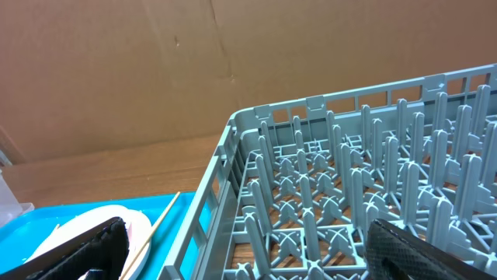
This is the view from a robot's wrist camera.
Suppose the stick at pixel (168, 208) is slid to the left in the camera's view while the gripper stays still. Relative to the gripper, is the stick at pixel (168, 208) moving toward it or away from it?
away from it
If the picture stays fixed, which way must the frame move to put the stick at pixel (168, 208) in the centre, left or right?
left
